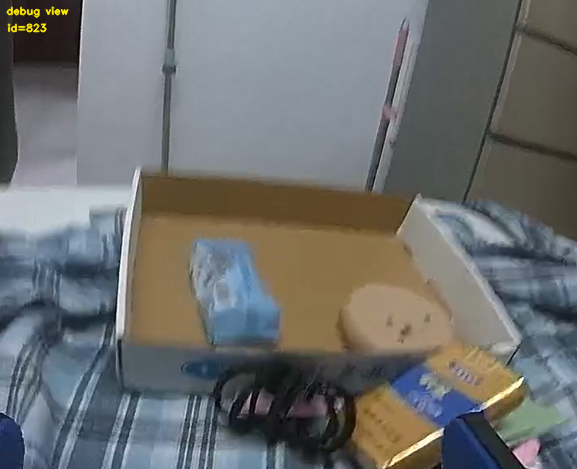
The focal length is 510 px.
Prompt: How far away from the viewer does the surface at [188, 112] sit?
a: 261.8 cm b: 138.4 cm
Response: b

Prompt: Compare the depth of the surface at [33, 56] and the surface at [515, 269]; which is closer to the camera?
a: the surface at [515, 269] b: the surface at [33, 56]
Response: a

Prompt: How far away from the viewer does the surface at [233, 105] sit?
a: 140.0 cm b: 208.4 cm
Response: a

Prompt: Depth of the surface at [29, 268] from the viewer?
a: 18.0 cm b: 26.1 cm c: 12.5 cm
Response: b

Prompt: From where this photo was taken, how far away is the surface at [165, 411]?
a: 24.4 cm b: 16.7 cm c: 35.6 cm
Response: a

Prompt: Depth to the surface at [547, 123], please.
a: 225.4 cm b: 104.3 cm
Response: b

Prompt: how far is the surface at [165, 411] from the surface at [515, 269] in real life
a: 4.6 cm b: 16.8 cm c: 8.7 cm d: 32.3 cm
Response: d

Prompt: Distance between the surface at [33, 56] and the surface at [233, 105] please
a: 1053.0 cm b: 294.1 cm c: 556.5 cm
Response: b

